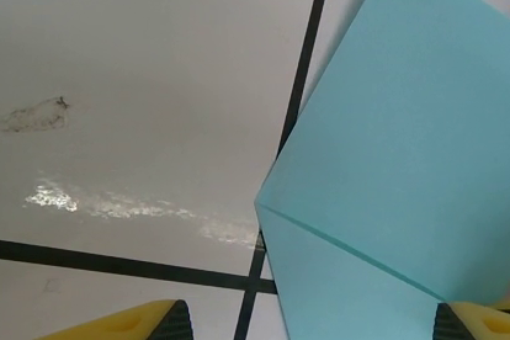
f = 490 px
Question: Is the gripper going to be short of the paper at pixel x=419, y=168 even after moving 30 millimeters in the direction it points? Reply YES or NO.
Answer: YES

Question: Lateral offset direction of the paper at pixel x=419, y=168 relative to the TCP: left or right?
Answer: right

